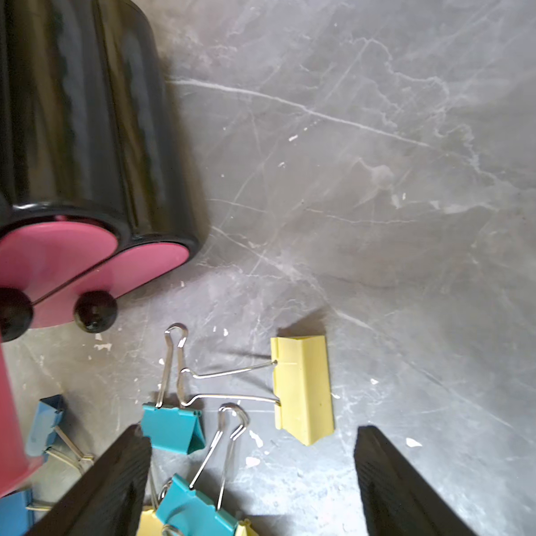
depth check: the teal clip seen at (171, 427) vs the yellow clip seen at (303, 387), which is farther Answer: teal clip
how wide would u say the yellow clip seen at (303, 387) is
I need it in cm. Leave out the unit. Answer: 3.4
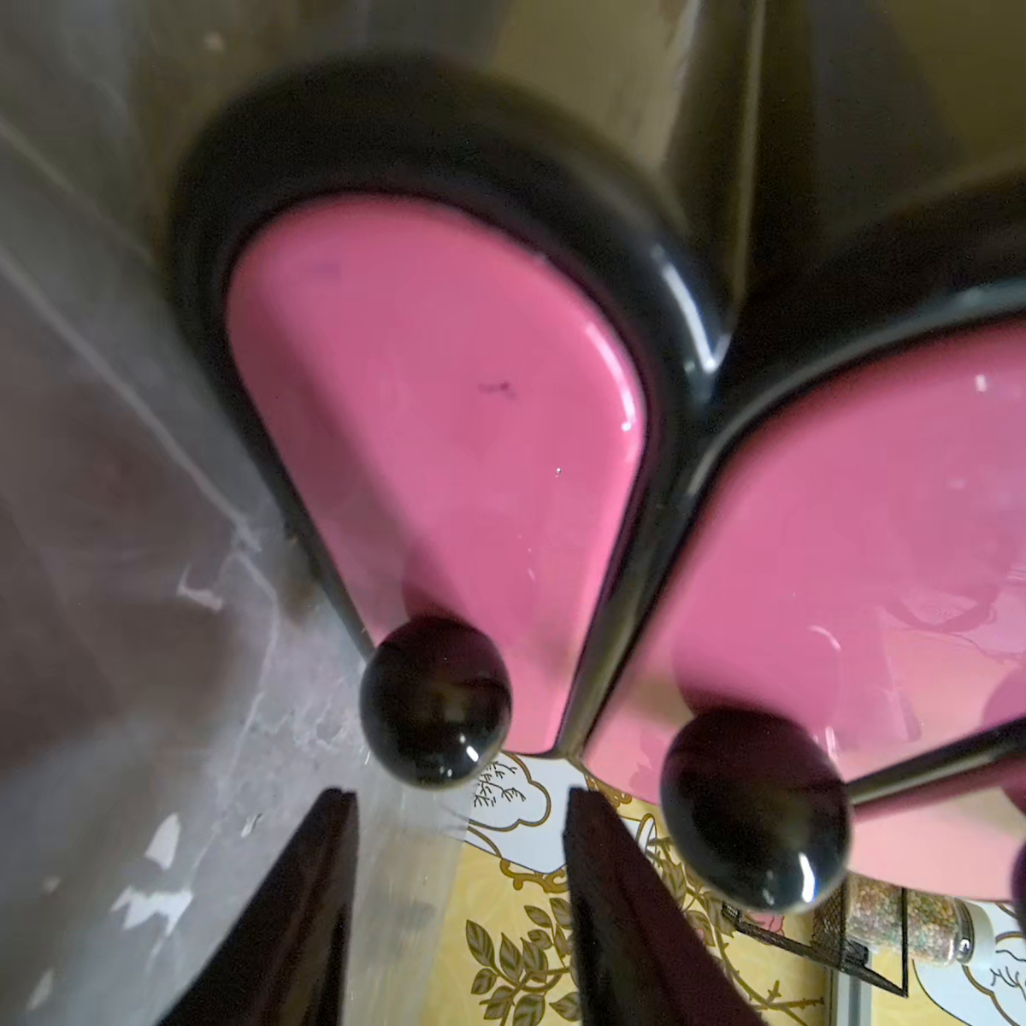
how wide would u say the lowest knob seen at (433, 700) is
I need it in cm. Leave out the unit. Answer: 2.9
